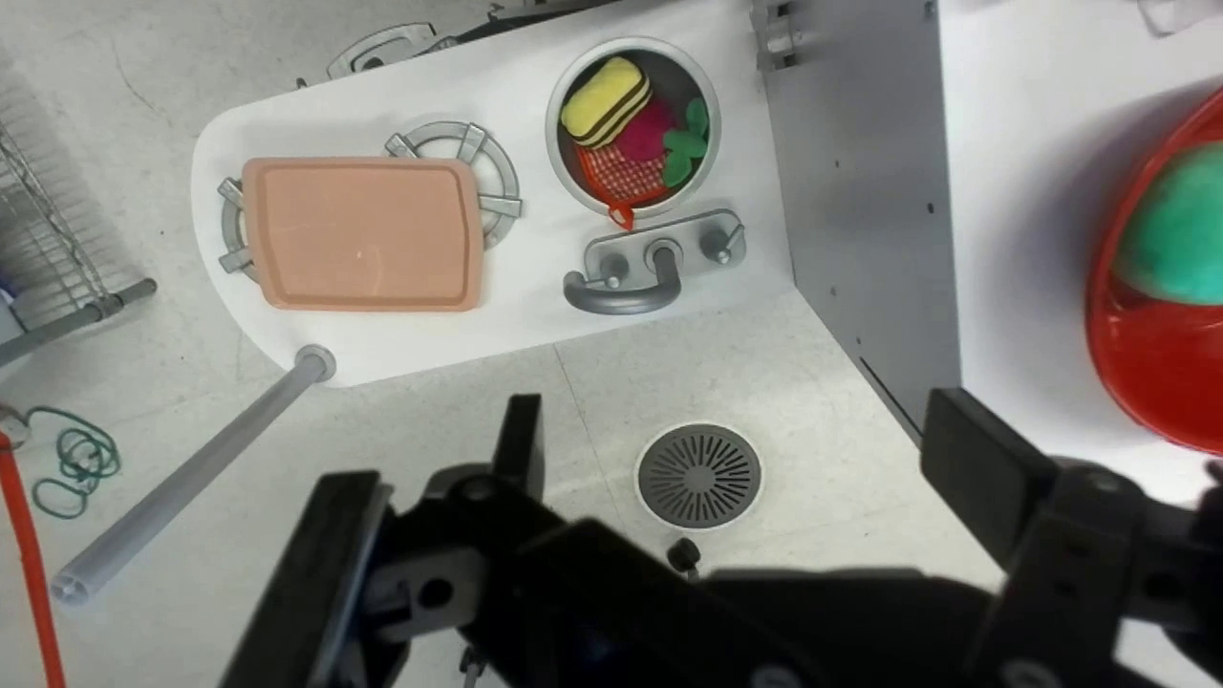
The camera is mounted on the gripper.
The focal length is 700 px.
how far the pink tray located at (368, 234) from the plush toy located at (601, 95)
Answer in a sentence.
The distance is about 0.260 metres.
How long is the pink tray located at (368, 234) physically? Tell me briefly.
About 0.227 metres, I think.
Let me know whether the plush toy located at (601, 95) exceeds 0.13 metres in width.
no
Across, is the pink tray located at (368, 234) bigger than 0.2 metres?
no
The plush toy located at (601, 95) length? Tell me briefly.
Looks like 0.085 metres.
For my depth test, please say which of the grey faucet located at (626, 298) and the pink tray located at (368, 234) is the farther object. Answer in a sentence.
The pink tray is farther.
